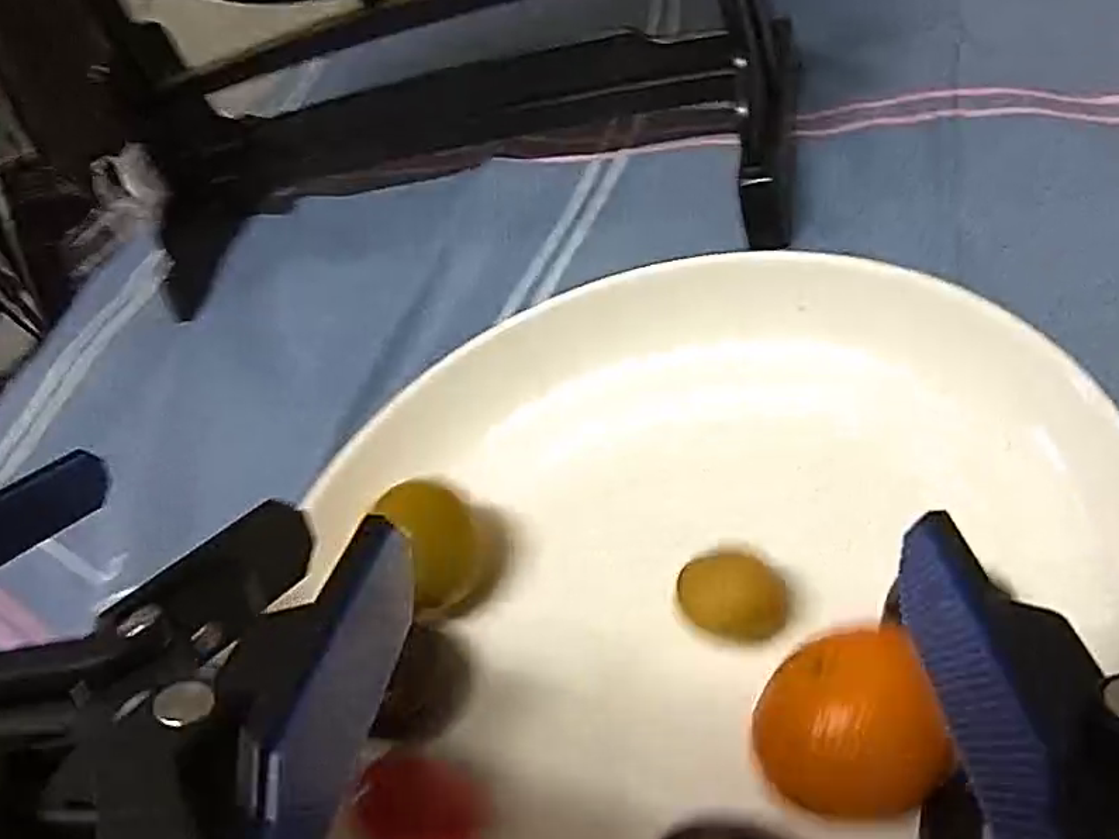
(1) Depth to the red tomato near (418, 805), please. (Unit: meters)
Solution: 0.179
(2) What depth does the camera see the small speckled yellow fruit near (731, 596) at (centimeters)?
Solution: 20.7
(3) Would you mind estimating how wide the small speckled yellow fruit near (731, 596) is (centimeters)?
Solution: 2.8
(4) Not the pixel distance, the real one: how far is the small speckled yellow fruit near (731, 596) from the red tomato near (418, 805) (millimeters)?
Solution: 95
